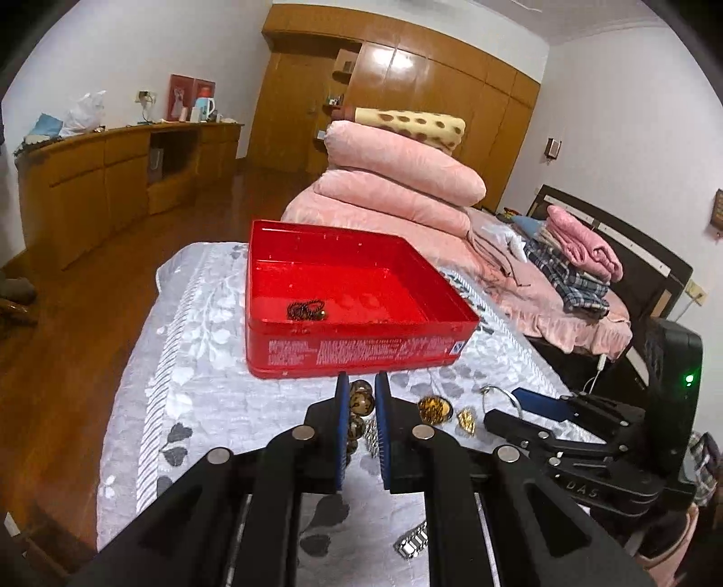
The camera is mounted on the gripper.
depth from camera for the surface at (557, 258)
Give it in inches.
Around 40.7 in.
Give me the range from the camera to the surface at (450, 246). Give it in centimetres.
Around 95.0 cm.
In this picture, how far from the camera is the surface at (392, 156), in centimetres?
Around 87.9 cm.
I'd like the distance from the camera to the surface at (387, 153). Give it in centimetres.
Around 87.6 cm.
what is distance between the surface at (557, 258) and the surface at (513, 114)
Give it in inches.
Around 112.5 in.
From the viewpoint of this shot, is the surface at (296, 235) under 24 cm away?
No.
